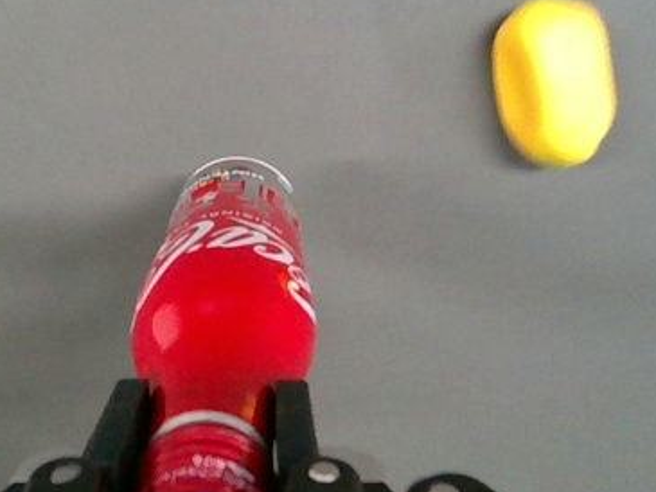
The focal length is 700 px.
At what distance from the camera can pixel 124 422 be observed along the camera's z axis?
0.13 meters

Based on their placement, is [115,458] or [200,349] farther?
[200,349]

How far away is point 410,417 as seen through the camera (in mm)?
432

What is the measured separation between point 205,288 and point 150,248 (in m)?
0.23

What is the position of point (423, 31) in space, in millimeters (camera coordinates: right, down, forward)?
(49, -112, 359)

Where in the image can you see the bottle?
(223,307)

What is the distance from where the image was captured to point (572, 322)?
0.43m

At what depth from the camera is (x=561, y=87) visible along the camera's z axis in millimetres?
345

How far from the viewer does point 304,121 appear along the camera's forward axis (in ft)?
1.20

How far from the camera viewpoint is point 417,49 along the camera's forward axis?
0.36 meters

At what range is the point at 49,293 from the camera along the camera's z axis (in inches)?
14.82

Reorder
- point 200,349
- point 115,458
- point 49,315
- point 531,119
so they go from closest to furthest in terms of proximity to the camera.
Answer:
point 115,458 < point 200,349 < point 531,119 < point 49,315

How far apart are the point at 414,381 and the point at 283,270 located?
0.27 meters

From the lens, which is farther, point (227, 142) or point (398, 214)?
point (398, 214)

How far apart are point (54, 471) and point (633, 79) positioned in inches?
14.39

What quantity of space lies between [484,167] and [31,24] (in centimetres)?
25.2

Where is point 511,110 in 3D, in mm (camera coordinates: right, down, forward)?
(94, -71, 365)

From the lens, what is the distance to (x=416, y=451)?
44.0 cm
